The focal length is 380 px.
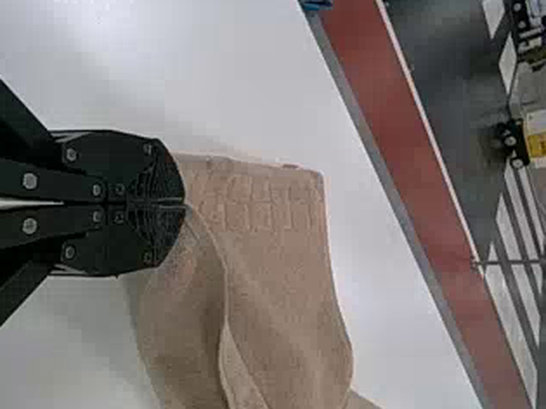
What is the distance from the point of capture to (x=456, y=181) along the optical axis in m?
3.285

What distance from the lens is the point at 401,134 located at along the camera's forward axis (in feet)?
8.455

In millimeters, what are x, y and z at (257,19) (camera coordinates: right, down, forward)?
(-17, -210, 427)

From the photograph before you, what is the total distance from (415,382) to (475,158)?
3883 mm

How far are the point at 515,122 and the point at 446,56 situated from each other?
234.8cm

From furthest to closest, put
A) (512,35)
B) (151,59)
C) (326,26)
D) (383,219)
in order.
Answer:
1. (512,35)
2. (326,26)
3. (383,219)
4. (151,59)

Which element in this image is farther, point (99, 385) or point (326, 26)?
point (326, 26)

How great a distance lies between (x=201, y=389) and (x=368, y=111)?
7.199ft

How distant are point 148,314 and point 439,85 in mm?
3624

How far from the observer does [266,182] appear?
0.390 meters

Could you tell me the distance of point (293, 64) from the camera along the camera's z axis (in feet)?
1.518

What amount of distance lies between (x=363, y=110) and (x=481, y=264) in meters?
1.999

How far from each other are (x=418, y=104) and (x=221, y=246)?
115.99 inches

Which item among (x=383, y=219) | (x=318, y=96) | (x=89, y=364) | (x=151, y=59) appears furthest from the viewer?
(x=383, y=219)

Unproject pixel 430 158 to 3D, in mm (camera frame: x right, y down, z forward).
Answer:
(1281, -373, 2930)

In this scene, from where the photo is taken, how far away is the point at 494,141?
4587 mm

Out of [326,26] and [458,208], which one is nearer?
[326,26]

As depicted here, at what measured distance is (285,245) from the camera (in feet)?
1.297

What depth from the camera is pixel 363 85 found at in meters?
2.271

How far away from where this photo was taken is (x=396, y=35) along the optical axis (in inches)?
108.98

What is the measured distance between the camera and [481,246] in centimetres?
355.5

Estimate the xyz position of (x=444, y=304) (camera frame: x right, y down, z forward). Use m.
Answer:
(1.302, 0.758, 2.727)

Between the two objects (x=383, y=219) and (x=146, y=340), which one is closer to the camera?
(x=146, y=340)
